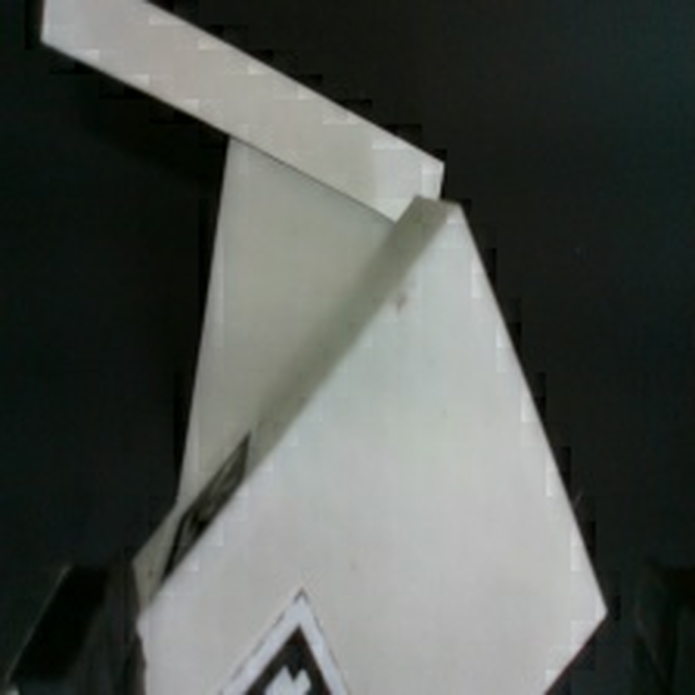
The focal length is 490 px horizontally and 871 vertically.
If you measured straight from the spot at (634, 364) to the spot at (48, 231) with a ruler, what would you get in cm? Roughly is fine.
31 cm
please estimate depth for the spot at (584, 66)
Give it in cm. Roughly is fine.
26 cm
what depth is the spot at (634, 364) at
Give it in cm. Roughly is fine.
28 cm
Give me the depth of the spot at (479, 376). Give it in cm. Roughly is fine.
9 cm
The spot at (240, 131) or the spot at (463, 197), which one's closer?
The spot at (240, 131)
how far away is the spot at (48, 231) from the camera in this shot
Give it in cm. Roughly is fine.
23 cm
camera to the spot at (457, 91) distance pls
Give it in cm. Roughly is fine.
25 cm
